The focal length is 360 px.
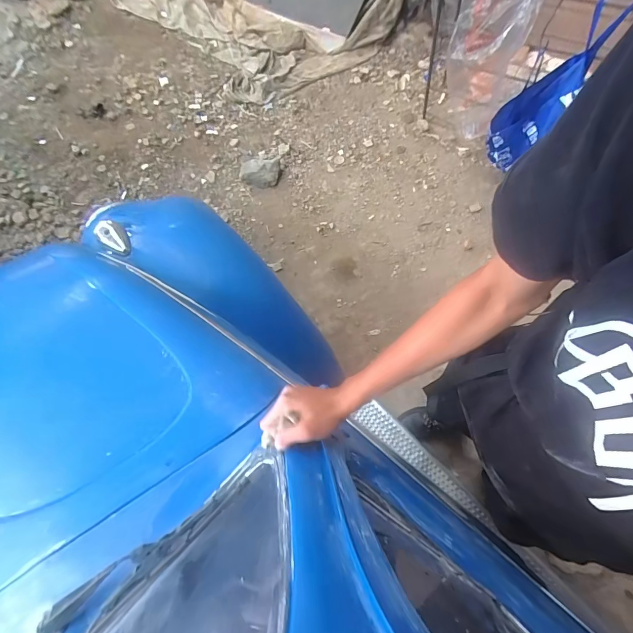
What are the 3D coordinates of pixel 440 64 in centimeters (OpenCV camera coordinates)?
(61.9, -126.2, 178.5)

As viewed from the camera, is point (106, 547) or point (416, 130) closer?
point (106, 547)

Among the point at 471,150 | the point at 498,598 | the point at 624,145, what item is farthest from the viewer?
the point at 471,150

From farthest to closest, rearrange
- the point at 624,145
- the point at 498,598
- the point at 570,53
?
the point at 570,53, the point at 498,598, the point at 624,145

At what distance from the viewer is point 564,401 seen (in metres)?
0.351

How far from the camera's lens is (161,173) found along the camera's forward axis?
6.219ft

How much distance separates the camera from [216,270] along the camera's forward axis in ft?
3.286

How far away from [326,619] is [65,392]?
610 mm

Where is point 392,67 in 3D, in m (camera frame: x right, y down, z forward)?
(0.404, -1.324, 1.895)

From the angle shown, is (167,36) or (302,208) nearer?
(302,208)

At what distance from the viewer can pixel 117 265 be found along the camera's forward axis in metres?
0.892

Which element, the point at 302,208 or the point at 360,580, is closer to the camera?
the point at 360,580

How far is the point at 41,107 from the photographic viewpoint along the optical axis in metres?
2.024

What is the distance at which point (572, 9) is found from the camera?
1.091 metres

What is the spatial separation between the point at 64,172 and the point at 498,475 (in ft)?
7.549

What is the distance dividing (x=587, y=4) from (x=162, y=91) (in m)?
1.923

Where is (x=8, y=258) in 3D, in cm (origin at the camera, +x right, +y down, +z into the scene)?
(-146.8, -27.8, 169.9)

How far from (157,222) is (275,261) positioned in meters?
0.693

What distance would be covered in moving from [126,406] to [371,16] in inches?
83.73

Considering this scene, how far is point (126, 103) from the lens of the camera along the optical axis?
1977 mm

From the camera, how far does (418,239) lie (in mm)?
1646

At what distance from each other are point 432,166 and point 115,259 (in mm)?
1487

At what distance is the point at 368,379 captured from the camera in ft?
1.487
